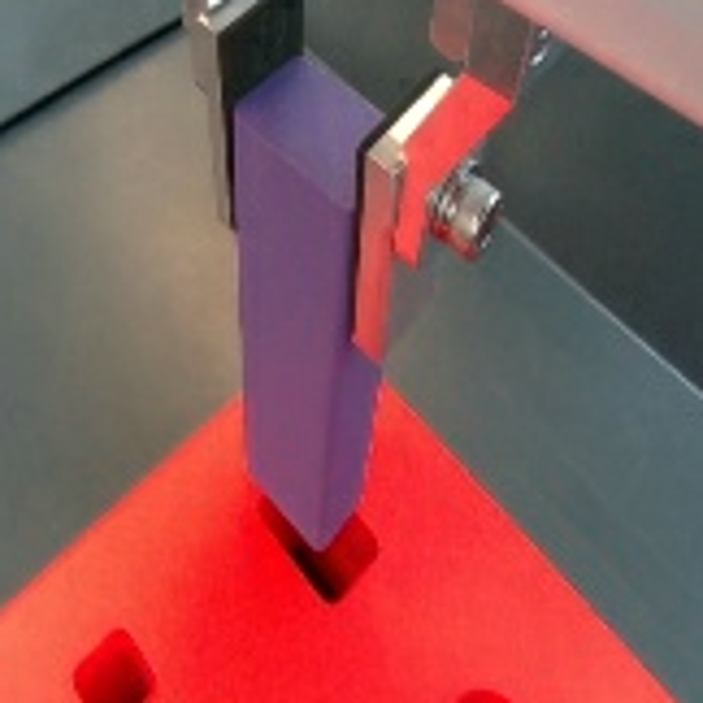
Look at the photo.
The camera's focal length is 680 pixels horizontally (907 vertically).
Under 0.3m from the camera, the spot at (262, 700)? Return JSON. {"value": true}
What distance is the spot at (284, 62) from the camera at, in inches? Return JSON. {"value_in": 5.4}
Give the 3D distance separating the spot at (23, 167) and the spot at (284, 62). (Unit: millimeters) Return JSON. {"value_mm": 260}
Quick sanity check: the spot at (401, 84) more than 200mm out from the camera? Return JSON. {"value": true}
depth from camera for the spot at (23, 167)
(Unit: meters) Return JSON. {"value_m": 0.343}
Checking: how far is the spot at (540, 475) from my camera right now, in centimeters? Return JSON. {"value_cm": 29.4}
